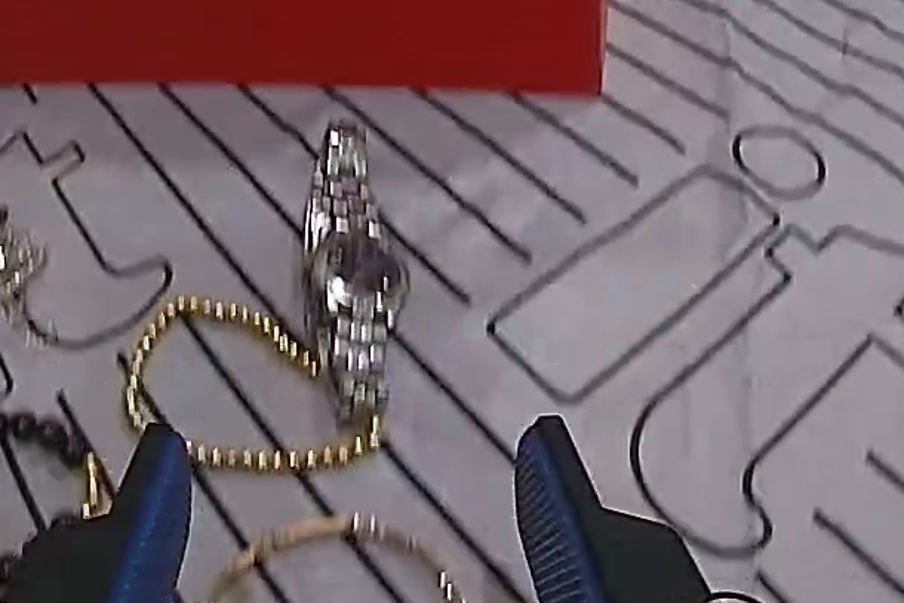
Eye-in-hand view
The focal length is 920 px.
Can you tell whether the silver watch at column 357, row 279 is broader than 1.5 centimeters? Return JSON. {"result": true}
